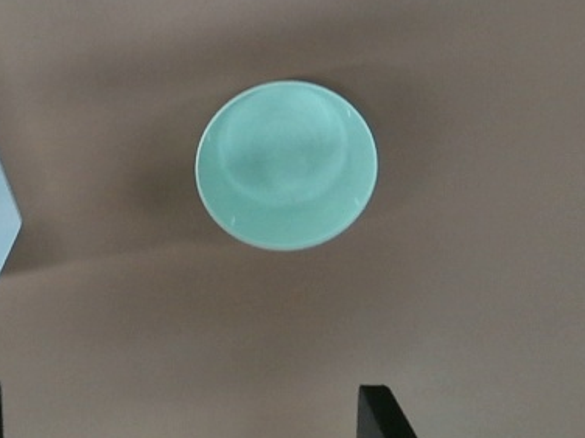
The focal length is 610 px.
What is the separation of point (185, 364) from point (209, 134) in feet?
0.695

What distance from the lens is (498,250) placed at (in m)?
0.489

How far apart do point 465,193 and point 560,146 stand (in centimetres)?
7.3

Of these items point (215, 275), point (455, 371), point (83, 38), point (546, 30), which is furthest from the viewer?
point (455, 371)

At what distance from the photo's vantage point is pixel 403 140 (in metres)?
0.440

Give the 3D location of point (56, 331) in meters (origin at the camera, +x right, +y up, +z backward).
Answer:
(-0.197, -0.095, -0.494)

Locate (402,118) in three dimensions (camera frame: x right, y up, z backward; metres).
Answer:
(0.076, 0.071, -0.432)

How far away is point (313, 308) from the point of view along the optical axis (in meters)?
0.502

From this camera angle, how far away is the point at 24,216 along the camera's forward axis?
442 mm

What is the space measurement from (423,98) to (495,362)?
0.248 metres

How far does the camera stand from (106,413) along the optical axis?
0.540 m

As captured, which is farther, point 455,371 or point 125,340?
point 455,371

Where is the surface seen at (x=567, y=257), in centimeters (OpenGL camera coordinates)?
(21.1, -2.8, -49.7)

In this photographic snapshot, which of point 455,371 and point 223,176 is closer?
point 223,176

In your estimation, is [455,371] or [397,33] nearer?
[397,33]

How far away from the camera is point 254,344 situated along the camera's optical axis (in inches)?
20.28

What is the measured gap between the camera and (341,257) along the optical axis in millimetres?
481

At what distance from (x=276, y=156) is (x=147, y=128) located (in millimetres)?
95

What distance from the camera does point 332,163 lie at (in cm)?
44.1

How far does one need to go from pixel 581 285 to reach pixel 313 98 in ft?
0.880

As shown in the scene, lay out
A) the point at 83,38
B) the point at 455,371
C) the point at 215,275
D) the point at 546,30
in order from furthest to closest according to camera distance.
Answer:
1. the point at 455,371
2. the point at 215,275
3. the point at 546,30
4. the point at 83,38

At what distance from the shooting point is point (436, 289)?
503 mm

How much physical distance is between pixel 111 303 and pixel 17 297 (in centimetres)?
7.7
